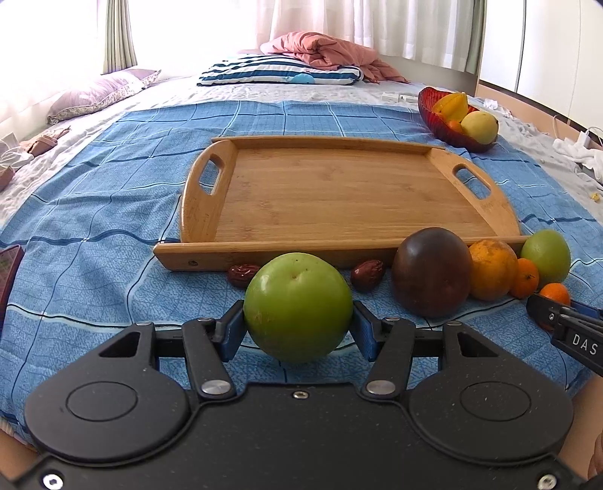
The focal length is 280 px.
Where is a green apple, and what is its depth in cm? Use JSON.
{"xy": [297, 304], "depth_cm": 11.9}
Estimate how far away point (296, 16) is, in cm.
128.2
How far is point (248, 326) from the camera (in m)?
0.129
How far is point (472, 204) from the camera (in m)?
0.308
